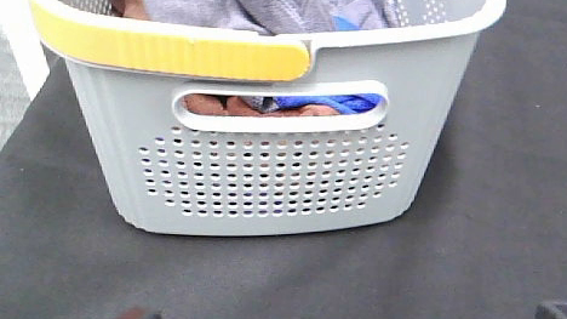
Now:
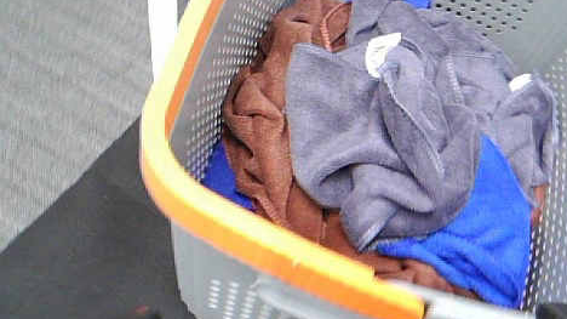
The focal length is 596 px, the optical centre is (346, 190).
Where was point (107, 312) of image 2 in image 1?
[60, 254]
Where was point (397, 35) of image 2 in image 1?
out of view
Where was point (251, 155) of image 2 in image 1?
hidden
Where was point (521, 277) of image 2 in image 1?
hidden
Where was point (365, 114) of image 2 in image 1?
[225, 15]
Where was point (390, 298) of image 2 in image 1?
[277, 44]
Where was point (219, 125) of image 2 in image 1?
hidden
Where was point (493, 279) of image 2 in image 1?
hidden
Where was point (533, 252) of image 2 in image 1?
hidden
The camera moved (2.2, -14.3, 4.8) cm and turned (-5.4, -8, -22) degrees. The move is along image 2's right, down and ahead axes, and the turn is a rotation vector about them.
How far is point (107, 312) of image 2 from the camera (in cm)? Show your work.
In image 1: (60, 254)
Lens distortion: small
Without the rotation = (60, 254) rotated by (5.4, 8, 22) degrees = (162, 106)
Parallax in y = 106 - 312 = -206 px
Pixels from centre = 106 - 190 = -84 px
Depth = (focal length * move down - pixels from centre * move ahead) / parallax = (596 * (-14.3) - (-84) * 4.8) / (-206) = (-8522.8 - (-403.2)) / (-206) = -8119.6 / (-206) = 39.4 cm
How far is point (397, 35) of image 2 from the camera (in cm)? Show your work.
In image 1: out of view, so can't triangulate
Depth by eye ~ 37.7 cm
